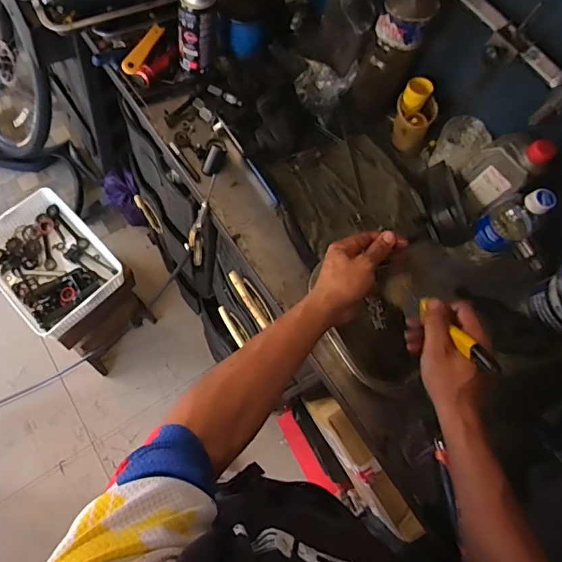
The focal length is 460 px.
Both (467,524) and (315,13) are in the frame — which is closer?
(467,524)

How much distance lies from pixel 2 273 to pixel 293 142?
2.663 feet

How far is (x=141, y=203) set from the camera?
1.08m

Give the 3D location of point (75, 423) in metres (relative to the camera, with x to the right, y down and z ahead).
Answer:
(-0.635, 0.437, 1.371)

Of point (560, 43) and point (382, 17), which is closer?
point (560, 43)

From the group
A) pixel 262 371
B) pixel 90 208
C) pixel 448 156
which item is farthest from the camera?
pixel 90 208

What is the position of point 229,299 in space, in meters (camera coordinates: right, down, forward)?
(-0.112, 0.038, 0.974)

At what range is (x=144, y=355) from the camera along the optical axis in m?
1.49

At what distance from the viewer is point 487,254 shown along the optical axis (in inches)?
30.78

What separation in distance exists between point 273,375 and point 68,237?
878 mm

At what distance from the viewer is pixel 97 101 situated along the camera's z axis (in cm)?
132.6

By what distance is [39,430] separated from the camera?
1.35 metres

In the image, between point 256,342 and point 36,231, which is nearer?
point 256,342

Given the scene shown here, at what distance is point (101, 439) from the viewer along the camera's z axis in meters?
1.38

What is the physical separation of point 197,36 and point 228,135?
175mm

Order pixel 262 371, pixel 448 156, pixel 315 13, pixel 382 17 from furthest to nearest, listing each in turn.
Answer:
pixel 315 13 > pixel 448 156 > pixel 382 17 > pixel 262 371

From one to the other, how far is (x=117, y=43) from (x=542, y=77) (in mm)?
704

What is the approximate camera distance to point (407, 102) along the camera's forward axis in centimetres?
77.9

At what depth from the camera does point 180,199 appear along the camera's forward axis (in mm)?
857

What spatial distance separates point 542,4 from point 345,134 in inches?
12.95

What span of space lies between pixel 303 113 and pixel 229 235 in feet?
0.90

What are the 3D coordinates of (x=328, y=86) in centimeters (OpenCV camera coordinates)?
(8.4, -35.5, 83.1)

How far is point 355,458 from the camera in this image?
38.34 inches
